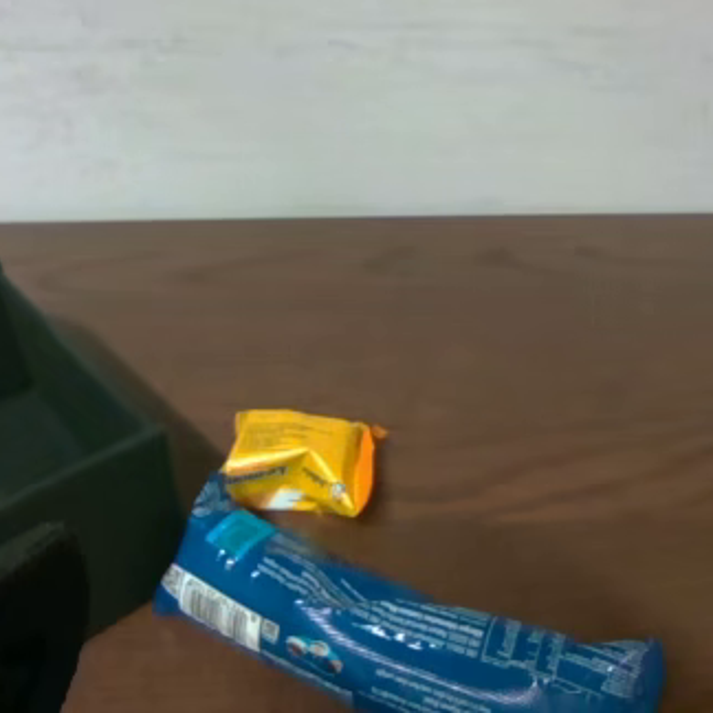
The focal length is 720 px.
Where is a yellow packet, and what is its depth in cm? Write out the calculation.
Position in the image: (298, 467)
Edge pixels: (232, 452), (373, 476)
Size in the image = √((373 − 232)² + (476 − 452)²) = 143 px
Real size ≈ 6.2 cm
Distance = focal length × real size / size in the image = 720 × 6.2 / 143 = 31.2 cm
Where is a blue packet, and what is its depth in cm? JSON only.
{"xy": [401, 654], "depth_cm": 22.2}
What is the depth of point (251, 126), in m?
0.575
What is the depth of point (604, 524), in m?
0.316
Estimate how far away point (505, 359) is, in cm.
42.6
